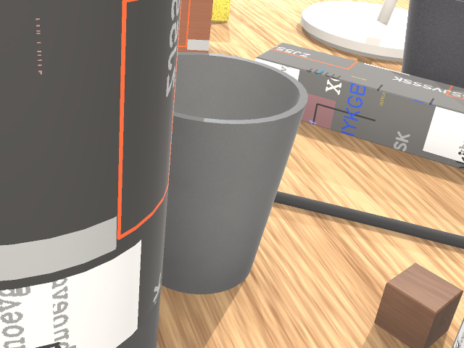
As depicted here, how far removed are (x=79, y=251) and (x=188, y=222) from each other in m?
0.09

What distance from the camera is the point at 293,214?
29.9 cm

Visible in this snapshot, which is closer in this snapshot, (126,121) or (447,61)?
(126,121)

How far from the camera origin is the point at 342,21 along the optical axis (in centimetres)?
57.9

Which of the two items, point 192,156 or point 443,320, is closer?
point 192,156

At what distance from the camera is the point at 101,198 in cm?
13.0

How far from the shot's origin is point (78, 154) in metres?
0.12

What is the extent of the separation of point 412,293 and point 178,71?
127mm

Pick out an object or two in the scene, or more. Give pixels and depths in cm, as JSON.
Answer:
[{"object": "cup", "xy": [225, 166], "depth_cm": 20.2}]

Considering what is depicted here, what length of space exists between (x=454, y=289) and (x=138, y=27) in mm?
166

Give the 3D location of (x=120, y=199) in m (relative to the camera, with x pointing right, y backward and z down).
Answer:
(-0.025, -0.135, 0.006)

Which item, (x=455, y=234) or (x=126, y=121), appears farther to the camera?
(x=455, y=234)

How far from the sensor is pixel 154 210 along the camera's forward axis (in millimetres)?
152

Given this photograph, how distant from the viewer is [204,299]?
0.24 m

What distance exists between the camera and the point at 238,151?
199 millimetres

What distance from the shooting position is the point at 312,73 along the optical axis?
0.38 meters

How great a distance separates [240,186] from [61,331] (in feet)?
0.29

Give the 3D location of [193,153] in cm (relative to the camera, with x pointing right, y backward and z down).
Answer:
(-1.3, -19.8, -0.7)
